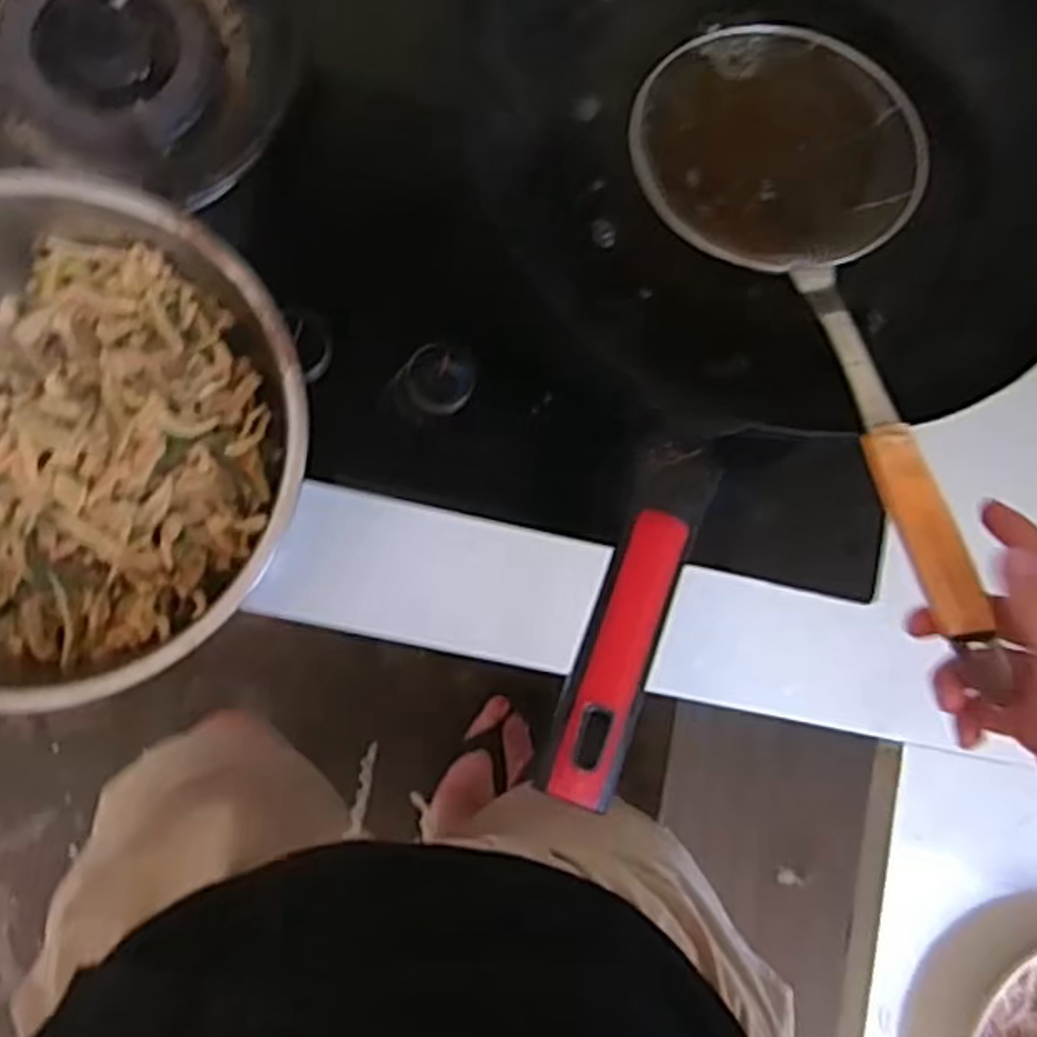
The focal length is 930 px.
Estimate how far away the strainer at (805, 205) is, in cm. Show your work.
Endpoints: (635, 100), (1018, 683)
Actual span ≈ 35.8 cm
Span in the image = √((1018 - 635)² + (683 - 100)²) = 698 px
Depth = focal length · actual span / span in the image = 930 · 35.8 / 698 = 47.7 cm
